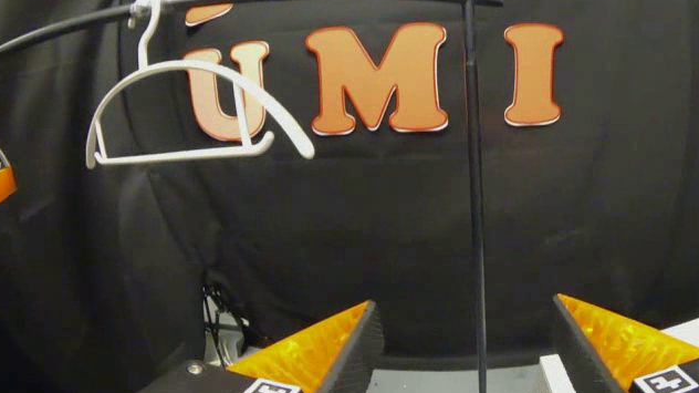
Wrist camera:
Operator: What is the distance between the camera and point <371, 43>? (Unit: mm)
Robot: 907 millimeters
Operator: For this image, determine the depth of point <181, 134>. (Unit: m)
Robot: 1.177 meters
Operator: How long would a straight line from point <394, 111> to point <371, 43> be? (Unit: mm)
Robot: 231 millimeters
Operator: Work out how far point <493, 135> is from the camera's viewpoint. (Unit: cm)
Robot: 91.8 centimeters
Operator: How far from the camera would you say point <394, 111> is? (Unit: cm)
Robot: 96.0 centimeters
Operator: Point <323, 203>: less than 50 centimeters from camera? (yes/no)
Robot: no
